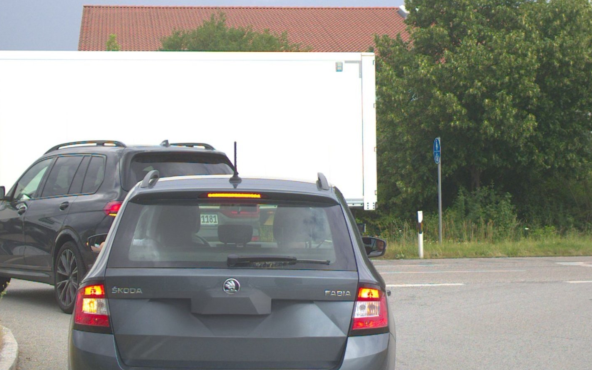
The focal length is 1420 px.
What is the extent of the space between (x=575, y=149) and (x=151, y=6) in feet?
107

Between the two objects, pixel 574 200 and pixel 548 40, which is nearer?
pixel 548 40

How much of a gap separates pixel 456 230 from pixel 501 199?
2.10m

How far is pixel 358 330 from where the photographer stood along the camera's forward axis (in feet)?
21.4

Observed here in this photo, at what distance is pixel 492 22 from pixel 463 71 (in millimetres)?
3017

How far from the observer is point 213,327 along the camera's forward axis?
6.50 m

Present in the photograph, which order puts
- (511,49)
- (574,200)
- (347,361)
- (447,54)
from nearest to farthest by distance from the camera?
(347,361) < (511,49) < (447,54) < (574,200)

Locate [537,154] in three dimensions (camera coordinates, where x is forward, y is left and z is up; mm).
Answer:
(38853, -6626, 842)

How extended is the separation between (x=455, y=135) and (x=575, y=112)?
3354 mm

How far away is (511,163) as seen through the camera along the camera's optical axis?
38.9 m

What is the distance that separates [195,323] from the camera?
661 centimetres

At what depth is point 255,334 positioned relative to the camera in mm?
6618

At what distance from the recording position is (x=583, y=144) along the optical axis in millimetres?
38950

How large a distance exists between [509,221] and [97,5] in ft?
109

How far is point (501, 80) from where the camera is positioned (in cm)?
3739

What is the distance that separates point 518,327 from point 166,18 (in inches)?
2036

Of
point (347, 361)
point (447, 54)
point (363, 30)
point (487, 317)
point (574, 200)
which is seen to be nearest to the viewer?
point (347, 361)

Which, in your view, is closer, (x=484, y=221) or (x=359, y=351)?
(x=359, y=351)

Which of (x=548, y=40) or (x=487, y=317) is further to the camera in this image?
(x=548, y=40)

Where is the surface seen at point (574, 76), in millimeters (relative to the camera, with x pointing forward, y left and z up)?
(38436, -7557, 2932)

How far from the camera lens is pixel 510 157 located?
38.6 meters

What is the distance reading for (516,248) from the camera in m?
31.6

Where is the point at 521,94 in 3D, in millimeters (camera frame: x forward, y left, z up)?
(37389, -5934, 2364)
